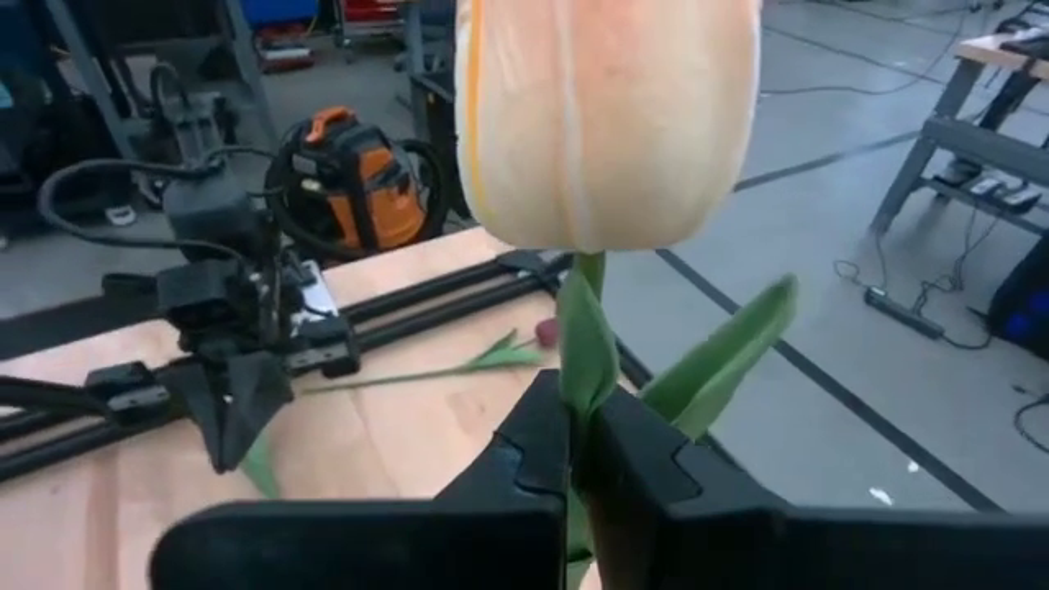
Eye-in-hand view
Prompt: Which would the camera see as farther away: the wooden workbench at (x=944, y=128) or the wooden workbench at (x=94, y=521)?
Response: Ranking the wooden workbench at (x=944, y=128) and the wooden workbench at (x=94, y=521) by depth, the farther comes out as the wooden workbench at (x=944, y=128).

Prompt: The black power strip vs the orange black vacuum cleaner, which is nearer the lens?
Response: In the comparison between the black power strip and the orange black vacuum cleaner, the closer to the camera is the orange black vacuum cleaner.

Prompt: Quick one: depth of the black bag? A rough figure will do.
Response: Looking through the camera, the black bag is about 75 inches away.

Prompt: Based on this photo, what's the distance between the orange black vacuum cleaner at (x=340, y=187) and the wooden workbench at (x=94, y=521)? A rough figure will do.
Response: distance from the orange black vacuum cleaner at (x=340, y=187) to the wooden workbench at (x=94, y=521) is roughly 54 inches

